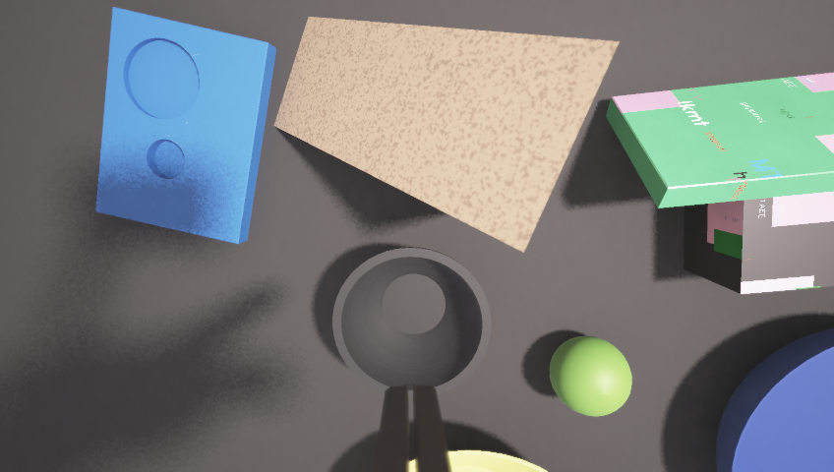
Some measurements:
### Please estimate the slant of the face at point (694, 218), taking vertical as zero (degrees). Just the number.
0

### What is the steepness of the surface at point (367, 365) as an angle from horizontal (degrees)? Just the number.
76

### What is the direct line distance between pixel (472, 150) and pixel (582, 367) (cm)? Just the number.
14

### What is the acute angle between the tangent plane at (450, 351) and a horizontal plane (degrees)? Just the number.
60

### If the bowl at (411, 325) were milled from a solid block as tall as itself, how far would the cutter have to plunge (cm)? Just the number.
3

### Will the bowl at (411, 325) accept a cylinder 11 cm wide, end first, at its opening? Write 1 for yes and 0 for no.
0

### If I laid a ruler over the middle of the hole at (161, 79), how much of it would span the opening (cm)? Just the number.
4

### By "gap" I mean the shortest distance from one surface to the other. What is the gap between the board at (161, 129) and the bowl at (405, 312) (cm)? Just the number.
7

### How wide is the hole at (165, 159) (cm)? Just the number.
2

